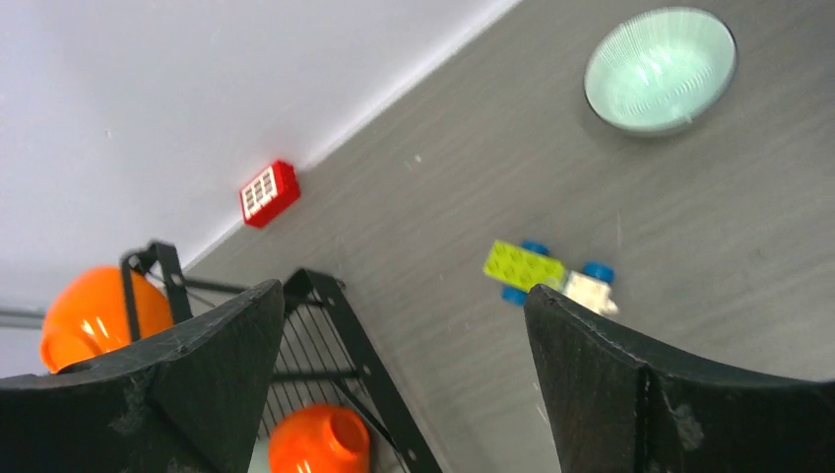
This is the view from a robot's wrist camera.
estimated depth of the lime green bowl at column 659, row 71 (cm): 39.1
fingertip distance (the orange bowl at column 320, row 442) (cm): 32.3
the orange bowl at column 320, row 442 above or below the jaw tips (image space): below
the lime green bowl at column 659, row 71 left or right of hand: right
